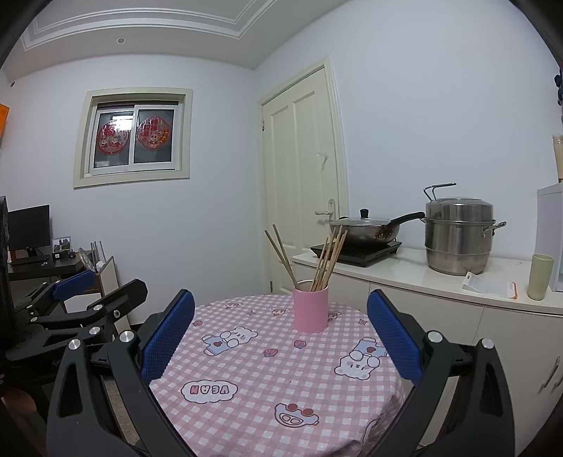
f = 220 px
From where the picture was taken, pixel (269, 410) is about 23.7 centimeters away.
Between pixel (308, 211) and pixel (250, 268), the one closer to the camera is pixel (308, 211).
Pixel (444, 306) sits 42.5 centimeters from the camera.
